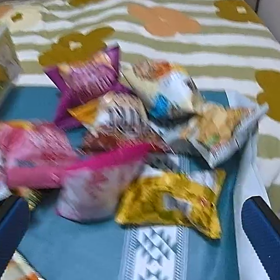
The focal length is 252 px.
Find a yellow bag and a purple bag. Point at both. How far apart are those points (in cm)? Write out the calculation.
Yellow bag: at (170, 196), depth ≈ 25.0 cm
Purple bag: at (88, 77), depth ≈ 34.6 cm
Gap in the image plane ≈ 17.4 cm
Depth gap = 34.6 - 25.0 = 9.6 cm
Distance = sqrt(gap in the image plane^2 + depth gap^2) = sqrt(17.4^2 + 9.6^2) = 19.9 cm
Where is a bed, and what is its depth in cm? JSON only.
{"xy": [174, 28], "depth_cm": 90.9}
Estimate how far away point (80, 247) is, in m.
0.259
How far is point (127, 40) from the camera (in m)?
0.810
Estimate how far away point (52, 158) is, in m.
0.278
